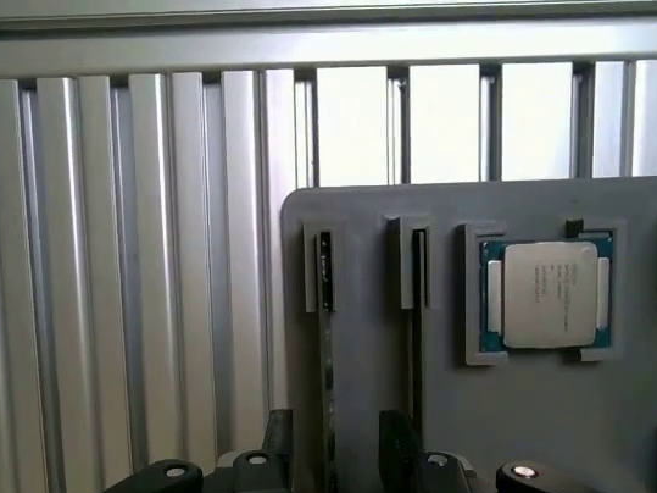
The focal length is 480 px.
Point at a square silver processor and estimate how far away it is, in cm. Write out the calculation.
Pixel: (551, 277)
Opposite edges: (550, 242), (550, 347)
Apparent size = 347 - 242 = 105 px
Real size ~ 4.2 cm
Depth = focal length * real size / apparent size = 480 * 4.2 / 105 = 19.2 cm
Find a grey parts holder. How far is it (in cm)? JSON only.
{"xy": [584, 417], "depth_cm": 20.8}
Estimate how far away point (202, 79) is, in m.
0.210
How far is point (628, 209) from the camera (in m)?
0.201
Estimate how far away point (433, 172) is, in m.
0.209
